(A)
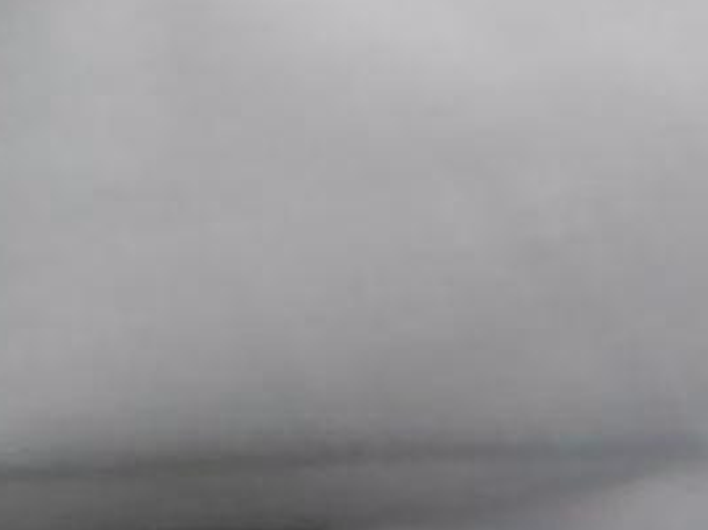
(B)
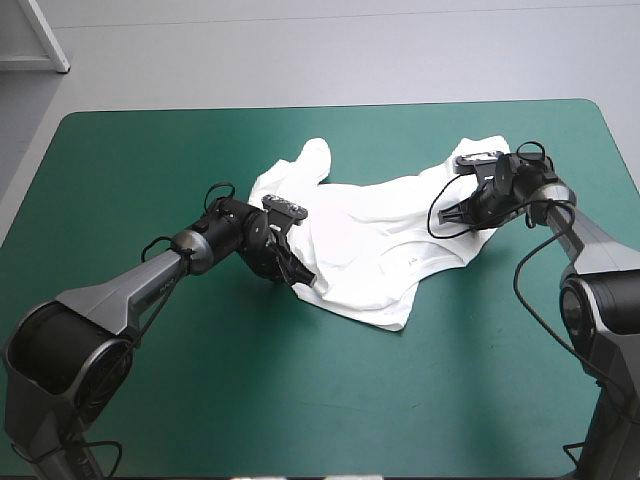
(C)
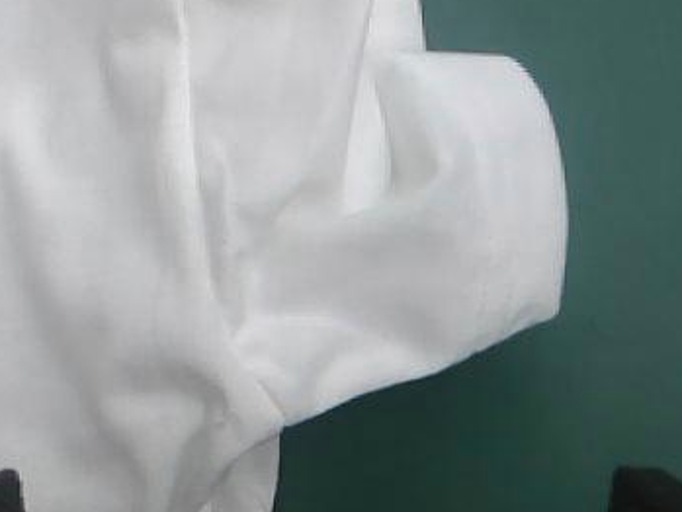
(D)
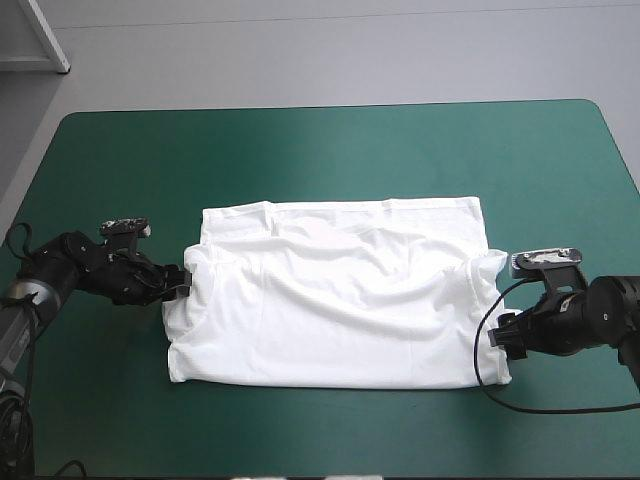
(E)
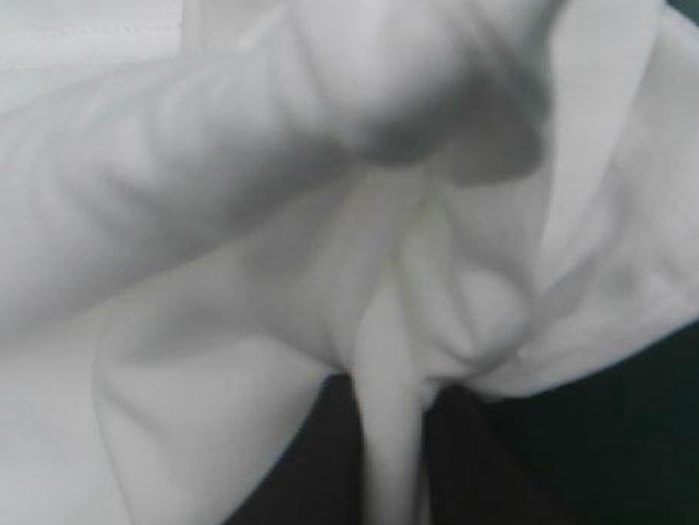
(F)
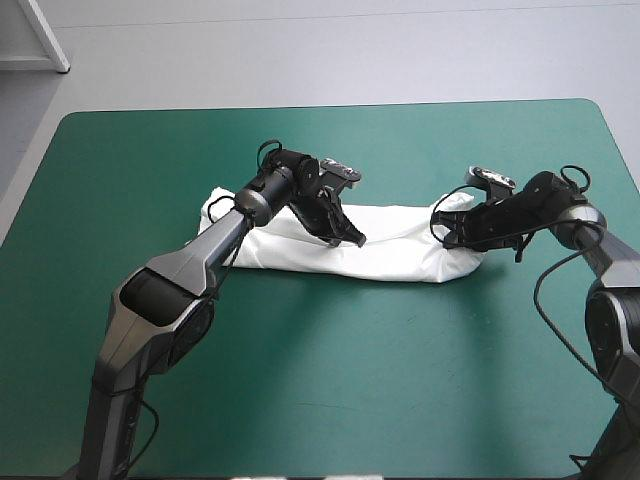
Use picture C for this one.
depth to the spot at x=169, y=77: 18 centimetres.
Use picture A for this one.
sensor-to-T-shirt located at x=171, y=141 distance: 11 centimetres.
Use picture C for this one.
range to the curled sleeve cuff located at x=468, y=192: 18 centimetres.
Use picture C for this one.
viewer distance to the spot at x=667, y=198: 21 centimetres.
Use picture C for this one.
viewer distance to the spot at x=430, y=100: 18 centimetres.
